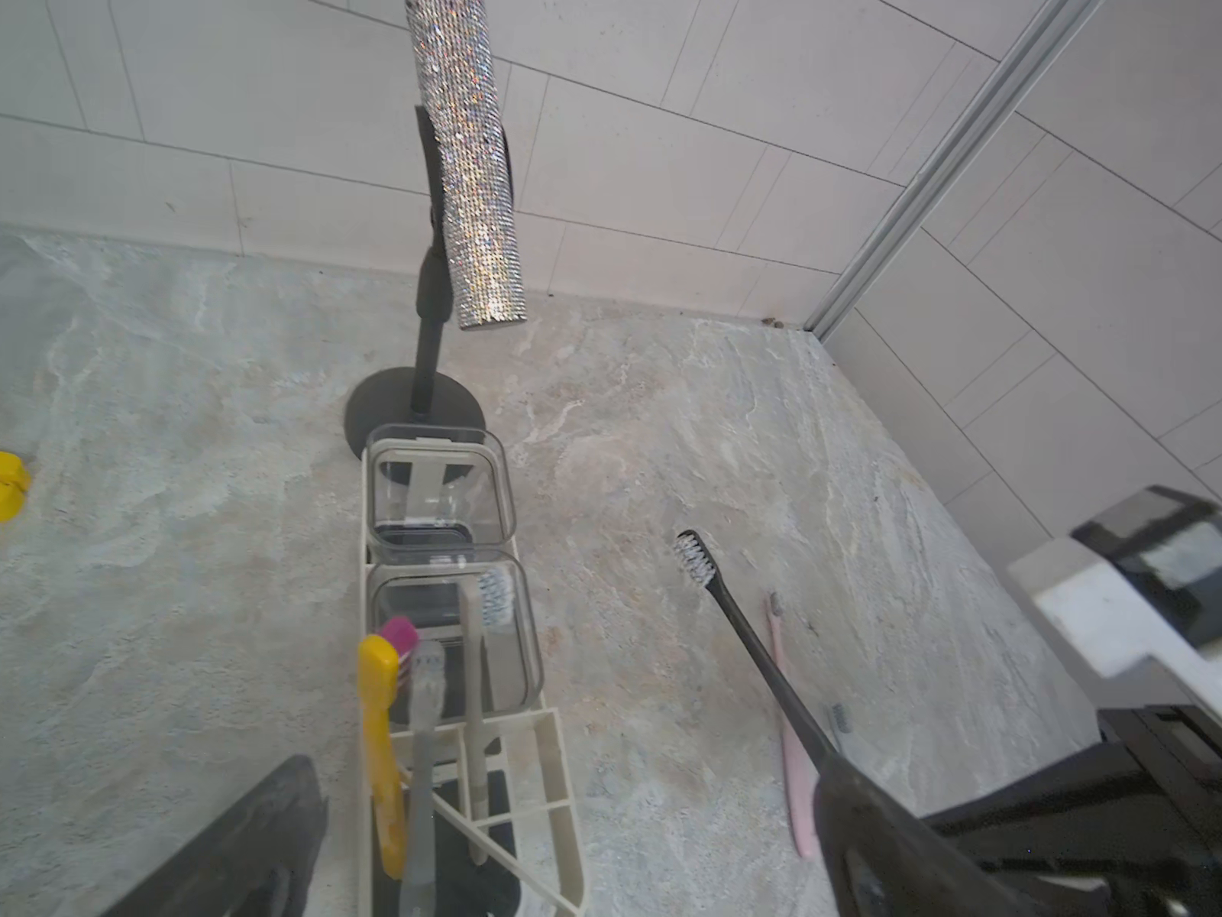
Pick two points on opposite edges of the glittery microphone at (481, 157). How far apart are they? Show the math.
Physical size ~ 3.2 cm
Edge pixels: (441, 164), (506, 154)
Size in pixels = sqrt((506 - 441)**2 + (164 - 154)**2) = 66 px
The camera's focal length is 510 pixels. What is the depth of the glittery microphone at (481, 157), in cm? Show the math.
Depth = focal length * physical size / size in pixels = 510 * 3.2 / 66 = 24.7 cm
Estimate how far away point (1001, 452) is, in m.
0.602
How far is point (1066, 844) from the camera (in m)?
0.174
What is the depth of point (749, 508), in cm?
50.0
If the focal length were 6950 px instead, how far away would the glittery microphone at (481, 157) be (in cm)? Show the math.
Depth = focal length * physical size / size in pixels = 6950 * 3.2 / 66 = 337.0 cm
